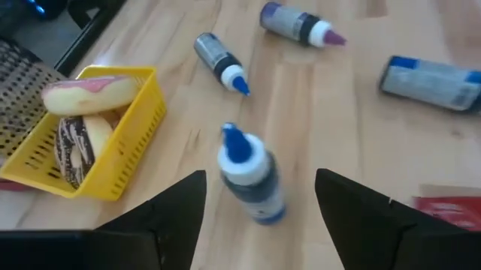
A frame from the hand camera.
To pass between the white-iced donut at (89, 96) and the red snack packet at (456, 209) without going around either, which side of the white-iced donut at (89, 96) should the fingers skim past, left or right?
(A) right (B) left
A
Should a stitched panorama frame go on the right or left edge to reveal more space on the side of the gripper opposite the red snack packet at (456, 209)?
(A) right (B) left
B
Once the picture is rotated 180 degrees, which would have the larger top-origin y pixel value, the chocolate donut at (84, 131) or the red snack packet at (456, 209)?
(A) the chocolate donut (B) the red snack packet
A
